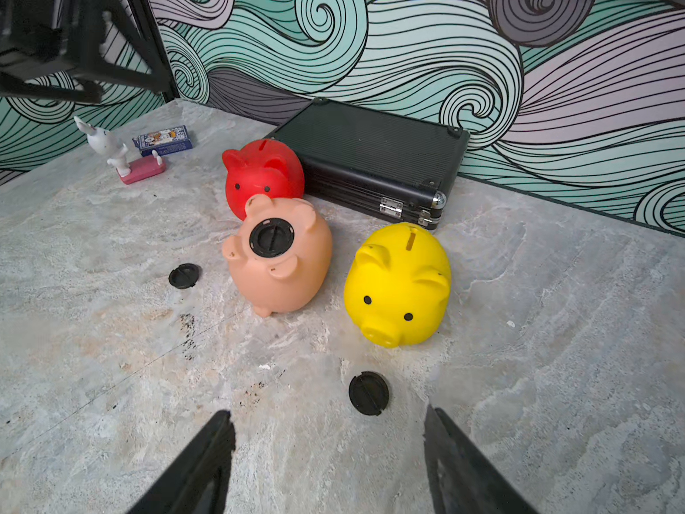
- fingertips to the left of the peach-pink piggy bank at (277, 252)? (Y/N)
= N
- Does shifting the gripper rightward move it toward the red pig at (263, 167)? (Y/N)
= N
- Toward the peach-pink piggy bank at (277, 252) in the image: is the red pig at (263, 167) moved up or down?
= down
